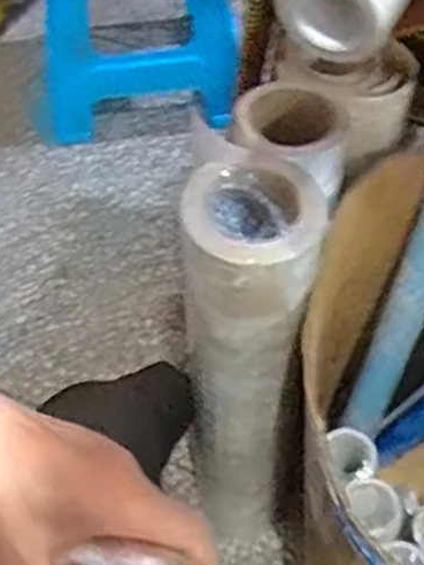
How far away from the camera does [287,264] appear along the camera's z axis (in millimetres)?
619

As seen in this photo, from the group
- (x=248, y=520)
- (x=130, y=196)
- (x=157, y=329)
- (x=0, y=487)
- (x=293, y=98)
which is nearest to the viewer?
(x=0, y=487)

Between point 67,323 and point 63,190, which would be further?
point 63,190

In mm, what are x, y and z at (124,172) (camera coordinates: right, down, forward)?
(-170, -214, 1530)

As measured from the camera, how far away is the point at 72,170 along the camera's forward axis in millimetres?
1538

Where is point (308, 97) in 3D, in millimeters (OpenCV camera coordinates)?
(95, -182, 766)

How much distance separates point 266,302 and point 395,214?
250 millimetres

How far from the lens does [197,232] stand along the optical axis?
62.3cm

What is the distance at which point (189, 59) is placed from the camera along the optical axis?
5.154 ft

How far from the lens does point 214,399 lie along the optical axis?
81.8 cm

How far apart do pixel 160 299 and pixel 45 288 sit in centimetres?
20.4

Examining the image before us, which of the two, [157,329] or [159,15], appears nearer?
[157,329]

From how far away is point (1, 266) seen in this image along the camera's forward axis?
138.8 centimetres

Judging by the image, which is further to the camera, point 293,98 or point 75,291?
point 75,291

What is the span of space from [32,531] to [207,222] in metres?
0.336

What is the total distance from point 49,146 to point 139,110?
201 millimetres

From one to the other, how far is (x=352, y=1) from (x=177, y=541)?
0.246 metres

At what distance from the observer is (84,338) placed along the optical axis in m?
1.280

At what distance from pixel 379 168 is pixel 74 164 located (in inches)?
36.34

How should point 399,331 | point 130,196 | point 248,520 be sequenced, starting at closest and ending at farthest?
1. point 399,331
2. point 248,520
3. point 130,196

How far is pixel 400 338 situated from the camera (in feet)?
2.899

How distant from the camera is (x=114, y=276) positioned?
4.482 feet

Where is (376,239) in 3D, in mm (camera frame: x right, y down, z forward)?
(174, -46, 840)
